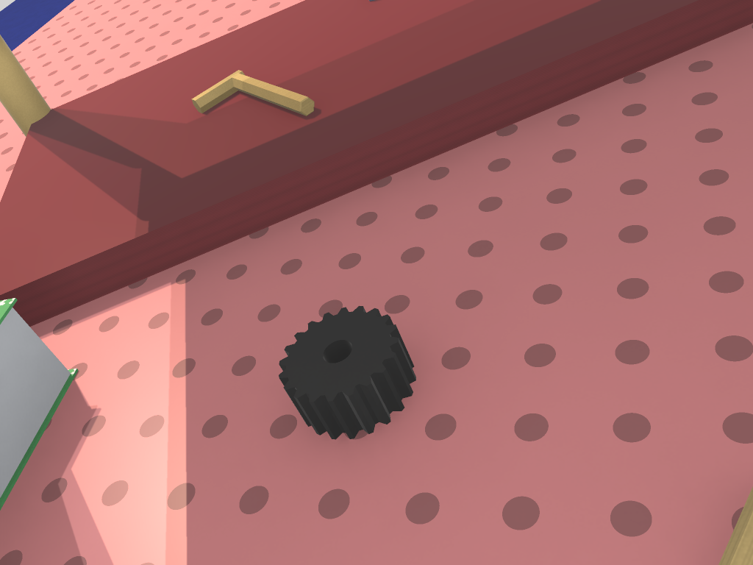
Operator: For a two-finger grasp, how wide is the gear at (351, 380)?
Robot: 1.3 inches
Operator: Please give distance of the gear at (351, 380) from the hex key at (254, 90).
Robot: 7.4 inches
